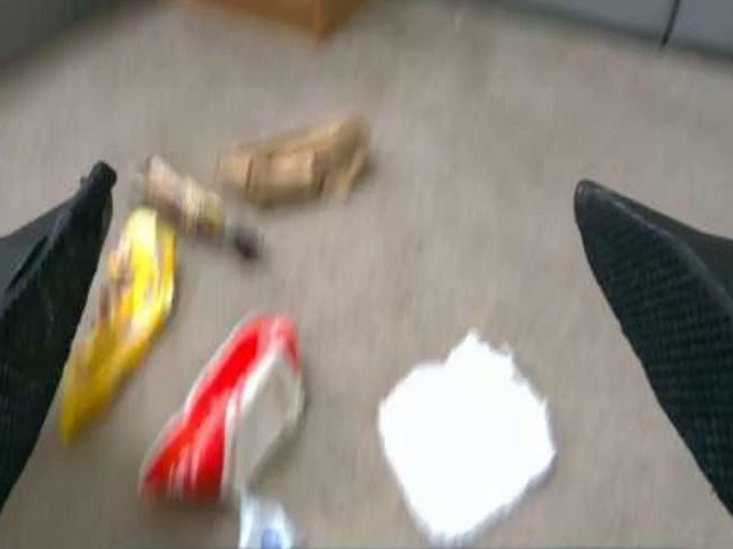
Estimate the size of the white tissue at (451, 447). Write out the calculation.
Physical size ~ 12.8 cm
Opposite edges: (399, 485), (532, 390)
Size in pixels = sqrt((532 - 399)**2 + (485 - 390)**2) = 163 px
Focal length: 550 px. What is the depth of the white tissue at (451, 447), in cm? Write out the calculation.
Distance from the camera = focal length * physical size / size in pixels = 550 * 12.8 / 163 = 43.2 cm
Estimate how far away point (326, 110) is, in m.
0.787
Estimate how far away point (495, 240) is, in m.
0.600
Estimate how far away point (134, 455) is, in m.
0.433
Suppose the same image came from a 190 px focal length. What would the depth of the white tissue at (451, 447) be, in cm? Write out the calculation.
Distance from the camera = focal length * physical size / size in pixels = 190 * 12.8 / 163 = 14.9 cm
